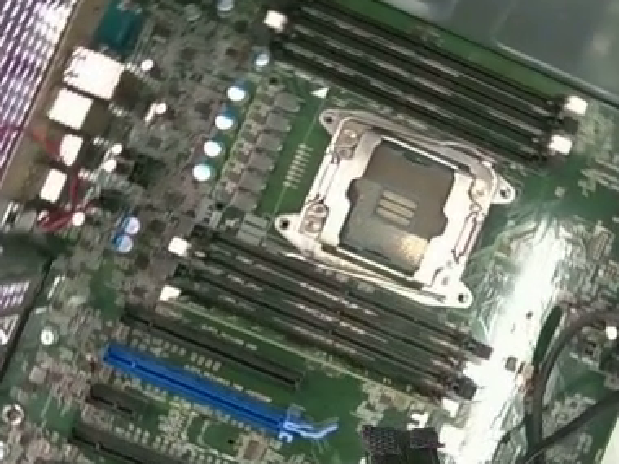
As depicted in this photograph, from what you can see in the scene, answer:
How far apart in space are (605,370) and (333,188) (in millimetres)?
164

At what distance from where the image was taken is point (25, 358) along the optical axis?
0.323 metres

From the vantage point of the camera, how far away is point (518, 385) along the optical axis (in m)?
0.311

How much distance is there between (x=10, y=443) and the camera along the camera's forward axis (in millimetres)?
323

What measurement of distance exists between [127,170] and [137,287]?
0.057m

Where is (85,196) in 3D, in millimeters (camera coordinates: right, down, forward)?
(-107, -17, 320)

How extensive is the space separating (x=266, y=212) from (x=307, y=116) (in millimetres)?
51

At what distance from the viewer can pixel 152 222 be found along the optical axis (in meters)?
0.320

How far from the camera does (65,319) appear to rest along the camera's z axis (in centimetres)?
32.2

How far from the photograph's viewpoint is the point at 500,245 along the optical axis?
313mm

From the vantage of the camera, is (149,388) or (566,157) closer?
(566,157)

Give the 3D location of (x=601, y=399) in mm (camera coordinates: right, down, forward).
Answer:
(142, 82, 301)

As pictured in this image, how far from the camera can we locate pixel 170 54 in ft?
1.050

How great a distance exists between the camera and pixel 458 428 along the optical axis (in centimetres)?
31.3

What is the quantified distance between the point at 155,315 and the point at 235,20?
150 mm

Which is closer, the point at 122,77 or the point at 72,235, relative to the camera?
the point at 122,77

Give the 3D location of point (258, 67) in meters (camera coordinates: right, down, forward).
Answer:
(-0.025, -0.080, 0.314)

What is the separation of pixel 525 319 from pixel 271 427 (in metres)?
0.134

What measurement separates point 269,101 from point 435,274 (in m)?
0.117

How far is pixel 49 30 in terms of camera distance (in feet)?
0.896
